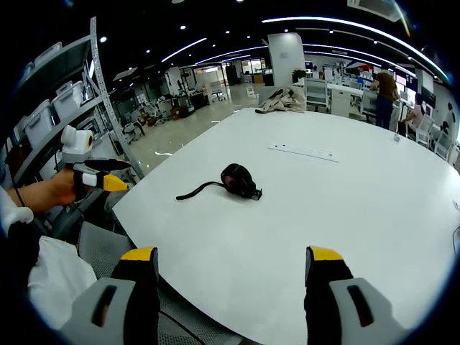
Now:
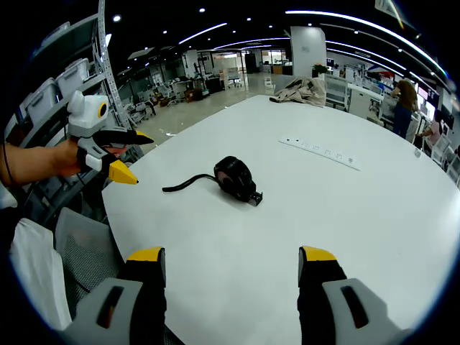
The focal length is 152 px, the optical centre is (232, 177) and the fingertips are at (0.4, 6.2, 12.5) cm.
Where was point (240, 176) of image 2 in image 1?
[243, 177]
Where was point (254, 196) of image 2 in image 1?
[255, 192]
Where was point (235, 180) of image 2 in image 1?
[239, 181]
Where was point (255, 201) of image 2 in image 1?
[257, 196]
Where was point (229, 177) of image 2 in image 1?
[234, 180]
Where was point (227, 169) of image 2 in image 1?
[232, 174]
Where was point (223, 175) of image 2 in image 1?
[229, 178]
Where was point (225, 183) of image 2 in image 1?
[231, 185]
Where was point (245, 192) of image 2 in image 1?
[248, 190]
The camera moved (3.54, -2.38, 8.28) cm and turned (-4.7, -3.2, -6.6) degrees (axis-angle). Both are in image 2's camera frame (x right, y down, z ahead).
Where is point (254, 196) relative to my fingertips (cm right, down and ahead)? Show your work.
Same point in image 1: (255, 192)
Lens distortion: too large to triangulate
Estimated depth ~ 32.0 cm
Right of the camera = (x - centre x) * depth / focal length = (254 - 232) * 32.0 / 152 = 4.6 cm
Down from the camera = (y - centre y) * depth / focal length = (196 - 177) * 32.0 / 152 = 4.0 cm
Offset = (right, down, depth) - fingertips = (4.6, 4.0, 32.0) - (0.4, 6.2, 12.5) = (4.2, -2.2, 19.5) cm
If I closed now, would that point be between the fingertips? no
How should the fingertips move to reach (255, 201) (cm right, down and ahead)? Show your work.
Same point in image 1: (257, 196)
Lens distortion: small
Corrected for the turn = (257, 196) rotated by (4.7, 3.2, 6.6) degrees = (264, 187)
Shift in y = 187 - 201 = -14 px
Pixels from centre = 187 - 177 = 10 px
Depth = (focal length * move down - pixels from centre * move ahead) / shift = (152 * (-2.38) - 10 * 8.28) / (-14) = (-361.76 - 82.8) / (-14) = -444.56 / (-14) = 31.8 cm
Right of the camera = (x - centre x) * depth / focal length = (255 - 232) * 31.8 / 152 = 4.8 cm
Down from the camera = (y - centre y) * depth / focal length = (201 - 177) * 31.8 / 152 = 5.0 cm
Offset = (right, down, depth) - fingertips = (4.8, 5.0, 31.8) - (0.4, 6.2, 12.5) = (4.4, -1.2, 19.3) cm
If I closed now, would that point be between the fingertips? no
